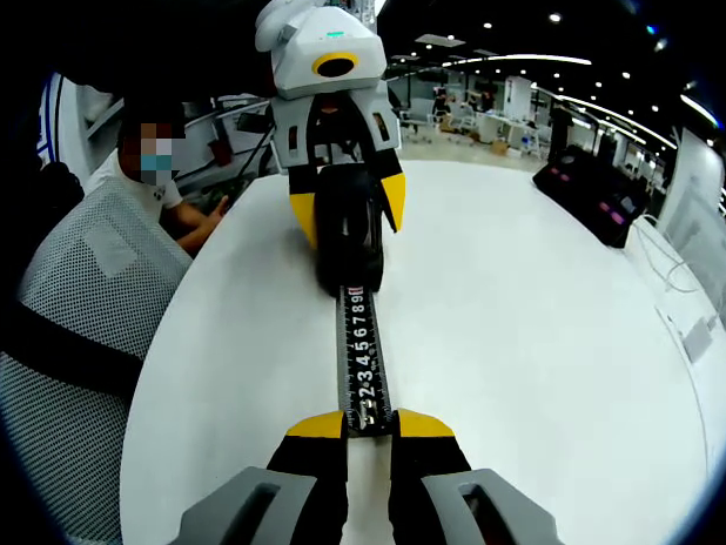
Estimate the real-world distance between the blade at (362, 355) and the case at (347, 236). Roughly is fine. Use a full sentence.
The real-world distance between the blade at (362, 355) and the case at (347, 236) is approximately 0.08 m.
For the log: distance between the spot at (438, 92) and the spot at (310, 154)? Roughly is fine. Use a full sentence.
The spot at (438, 92) and the spot at (310, 154) sit about 5.25 m from each other.
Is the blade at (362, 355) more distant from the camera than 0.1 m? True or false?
True.
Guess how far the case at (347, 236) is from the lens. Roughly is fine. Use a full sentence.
The depth of the case at (347, 236) is 0.17 m.
